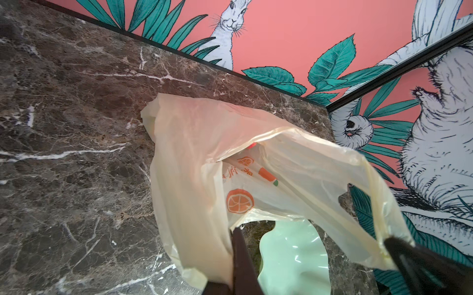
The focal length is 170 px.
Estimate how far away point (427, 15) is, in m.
0.489
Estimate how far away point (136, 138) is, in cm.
36.4
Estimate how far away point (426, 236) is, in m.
0.547
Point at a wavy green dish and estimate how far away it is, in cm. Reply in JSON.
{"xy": [294, 272], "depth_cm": 43.6}
